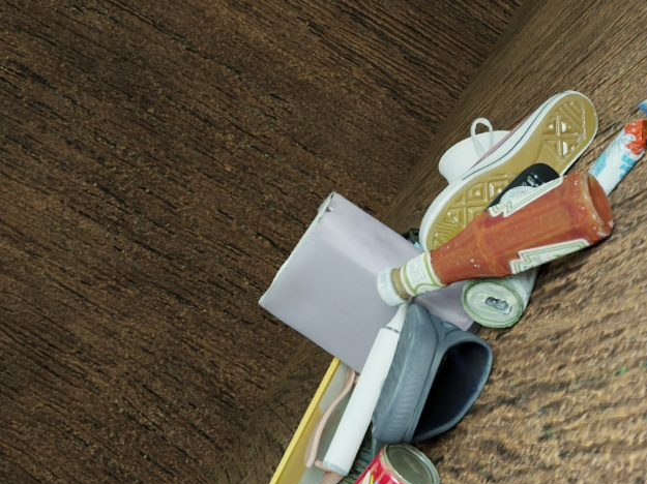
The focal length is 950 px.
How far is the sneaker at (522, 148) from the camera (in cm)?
101.5
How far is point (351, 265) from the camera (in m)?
0.929
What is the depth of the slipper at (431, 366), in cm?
77.9
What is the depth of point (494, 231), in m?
0.755
